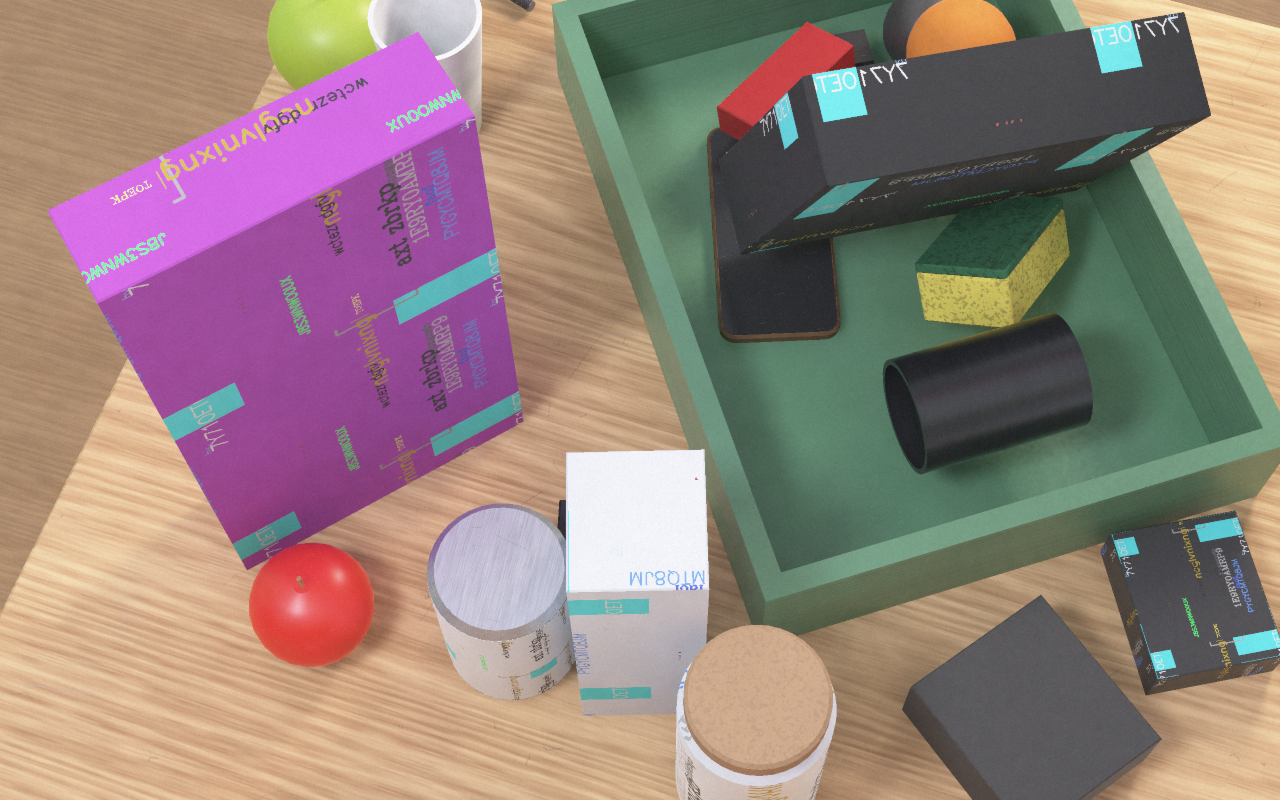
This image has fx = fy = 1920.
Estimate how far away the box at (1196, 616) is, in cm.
104.1
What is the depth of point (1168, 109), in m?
1.00
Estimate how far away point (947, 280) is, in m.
1.09
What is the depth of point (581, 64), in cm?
114.4
